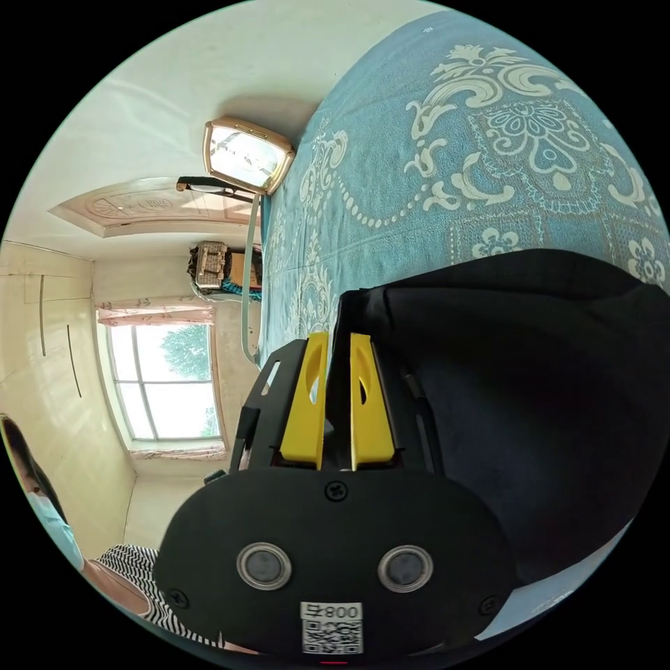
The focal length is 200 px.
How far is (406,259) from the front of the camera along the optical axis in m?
0.164

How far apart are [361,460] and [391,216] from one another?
21.1cm

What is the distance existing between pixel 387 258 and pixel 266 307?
695 millimetres

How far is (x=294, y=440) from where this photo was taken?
0.207 ft

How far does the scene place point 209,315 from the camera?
2.462 meters

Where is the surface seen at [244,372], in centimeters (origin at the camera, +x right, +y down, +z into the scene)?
(-151.0, 51.7, 294.0)

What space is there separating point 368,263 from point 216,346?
3.078m

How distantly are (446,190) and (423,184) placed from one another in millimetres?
29

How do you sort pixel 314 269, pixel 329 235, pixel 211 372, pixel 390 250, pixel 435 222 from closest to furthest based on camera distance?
pixel 435 222
pixel 390 250
pixel 329 235
pixel 314 269
pixel 211 372

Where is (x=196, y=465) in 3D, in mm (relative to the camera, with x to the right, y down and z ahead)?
(-2614, 2307, 2604)

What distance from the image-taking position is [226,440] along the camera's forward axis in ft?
9.766

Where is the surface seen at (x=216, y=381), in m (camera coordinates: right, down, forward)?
(-1.950, 0.656, 2.742)

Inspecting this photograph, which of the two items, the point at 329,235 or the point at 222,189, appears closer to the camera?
the point at 329,235

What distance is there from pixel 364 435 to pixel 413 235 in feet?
0.548

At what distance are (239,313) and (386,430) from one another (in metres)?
3.058

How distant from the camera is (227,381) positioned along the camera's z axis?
9.274 ft

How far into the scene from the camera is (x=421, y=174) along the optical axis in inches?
5.27

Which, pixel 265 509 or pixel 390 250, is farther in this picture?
pixel 390 250

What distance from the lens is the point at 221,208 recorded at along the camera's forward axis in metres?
1.174

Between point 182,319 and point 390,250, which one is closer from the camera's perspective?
point 390,250

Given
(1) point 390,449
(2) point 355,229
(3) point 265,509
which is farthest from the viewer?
(2) point 355,229

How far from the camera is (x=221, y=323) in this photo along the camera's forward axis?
2.608 m

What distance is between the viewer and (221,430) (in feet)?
9.634
